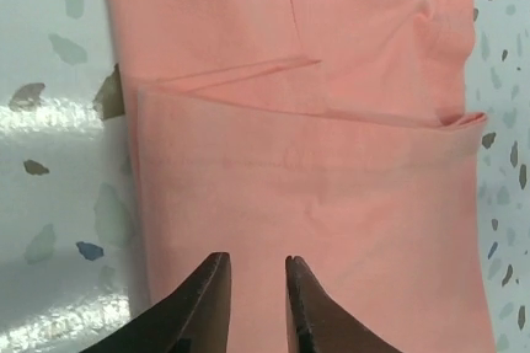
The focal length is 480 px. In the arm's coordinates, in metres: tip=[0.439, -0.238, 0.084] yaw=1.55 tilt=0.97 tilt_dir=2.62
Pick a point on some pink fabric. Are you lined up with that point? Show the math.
Pink fabric: pixel (295, 33)
Spot straight below the gripper: (171, 238)
Error right in the image ≈ 0.067 m
Error up in the image ≈ 0.097 m
Image right, in the arm's axes = (cos(yaw), sin(yaw)) = (cos(1.55), sin(1.55)) = (0.021, 1.000)
Image up, in the arm's axes = (-sin(yaw), cos(yaw)) = (-1.000, 0.021)
Move = error right × image right + error up × image up = 0.067 × (0.021, 1.000) + 0.097 × (-1.000, 0.021) = (-0.096, 0.069) m
Target = tip + move = (0.439, -0.238) + (-0.096, 0.069) = (0.343, -0.169) m
Length of the move = √((-0.096)² + 0.069²) = 0.118 m
Lined up (within 0.02 m)? 0.118 ≥ 0.02, so no
